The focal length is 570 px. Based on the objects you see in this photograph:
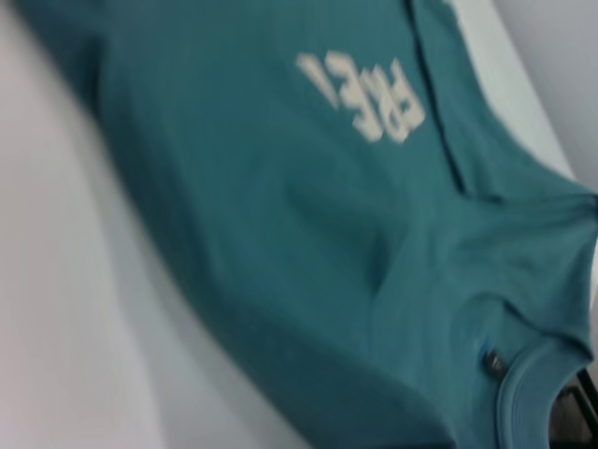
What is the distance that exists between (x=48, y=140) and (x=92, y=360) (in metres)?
0.07

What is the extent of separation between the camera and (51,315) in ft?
0.50

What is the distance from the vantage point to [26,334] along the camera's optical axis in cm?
14.5

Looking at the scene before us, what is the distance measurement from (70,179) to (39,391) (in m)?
0.06

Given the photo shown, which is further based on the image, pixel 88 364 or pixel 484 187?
pixel 484 187

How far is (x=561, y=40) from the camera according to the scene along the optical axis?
0.80m

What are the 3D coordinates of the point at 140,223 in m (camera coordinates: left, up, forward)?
(0.050, 0.002, 0.186)

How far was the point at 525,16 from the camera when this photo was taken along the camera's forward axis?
814 millimetres

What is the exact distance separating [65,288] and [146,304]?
0.085 feet

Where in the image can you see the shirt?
[308, 233]

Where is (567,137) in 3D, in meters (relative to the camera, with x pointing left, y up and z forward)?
(-0.394, 0.131, 0.827)

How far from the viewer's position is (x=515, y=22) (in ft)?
2.70

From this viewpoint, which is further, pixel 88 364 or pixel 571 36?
pixel 571 36

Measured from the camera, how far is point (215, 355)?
0.620 ft

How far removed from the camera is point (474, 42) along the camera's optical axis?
626 millimetres

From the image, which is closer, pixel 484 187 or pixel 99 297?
pixel 99 297

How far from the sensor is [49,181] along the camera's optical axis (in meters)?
0.17

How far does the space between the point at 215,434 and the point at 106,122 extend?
4.17 inches
